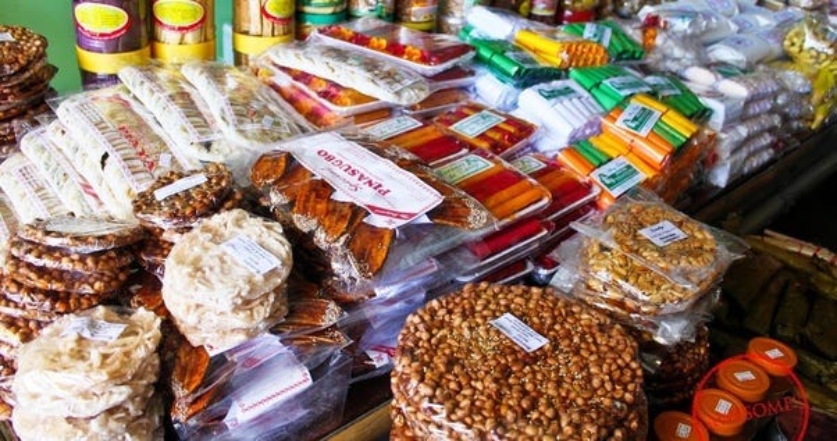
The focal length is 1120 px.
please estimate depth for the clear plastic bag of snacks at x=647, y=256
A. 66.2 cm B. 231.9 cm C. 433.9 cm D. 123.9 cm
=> D
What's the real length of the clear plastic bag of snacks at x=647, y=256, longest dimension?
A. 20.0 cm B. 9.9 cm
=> A
